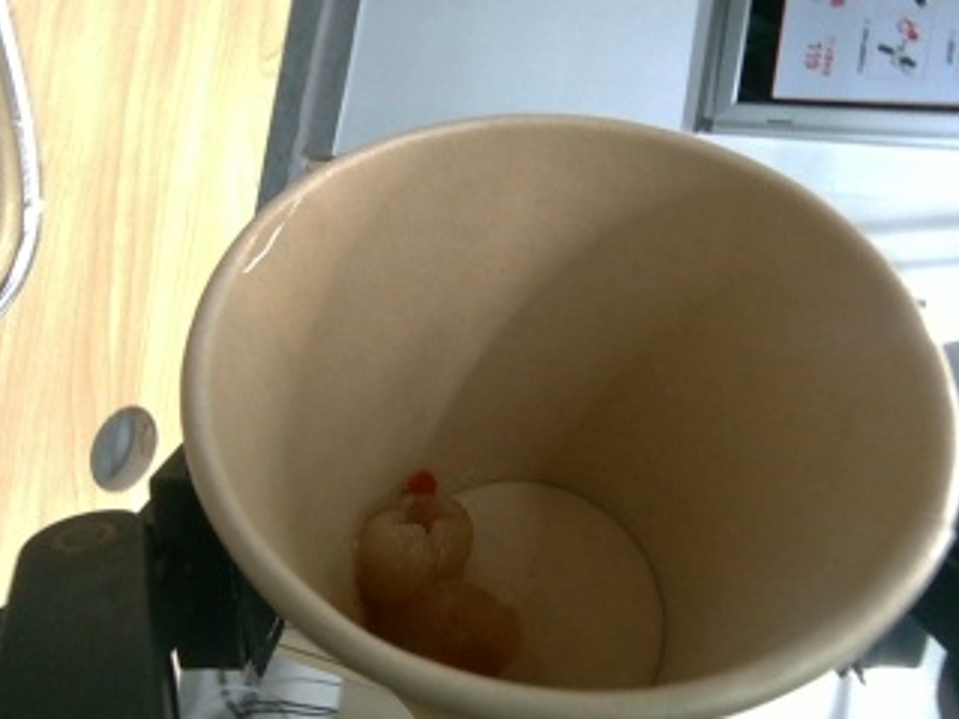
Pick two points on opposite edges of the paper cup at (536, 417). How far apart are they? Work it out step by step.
Physical size ≈ 8.0 cm
Opposite edges: (184, 417), (957, 417)
Size in pixels = 957 − 184 = 773 px
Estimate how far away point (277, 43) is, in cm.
44.9
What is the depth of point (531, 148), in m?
0.100
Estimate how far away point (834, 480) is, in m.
0.083
